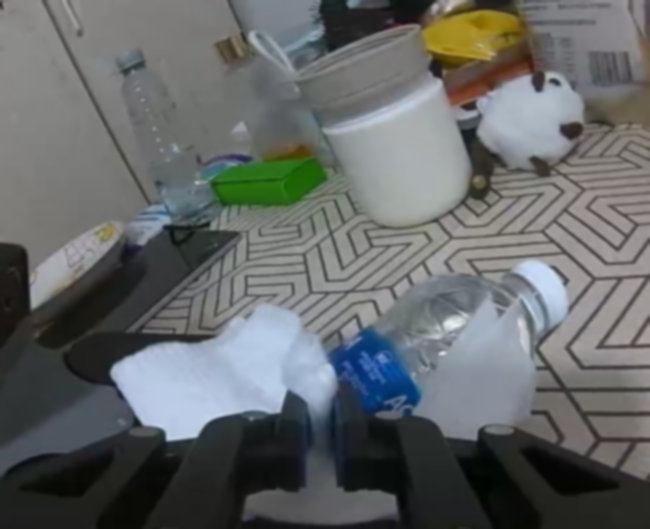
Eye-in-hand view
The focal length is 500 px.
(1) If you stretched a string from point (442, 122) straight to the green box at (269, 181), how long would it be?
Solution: 22.7 centimetres.
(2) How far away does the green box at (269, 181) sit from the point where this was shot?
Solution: 51.6 centimetres.
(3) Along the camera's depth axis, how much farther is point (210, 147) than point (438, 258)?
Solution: 77.4 centimetres.
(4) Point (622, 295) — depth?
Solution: 22.6 centimetres.
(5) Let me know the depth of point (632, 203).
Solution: 28.5 centimetres.
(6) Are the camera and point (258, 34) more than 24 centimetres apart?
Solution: Yes.
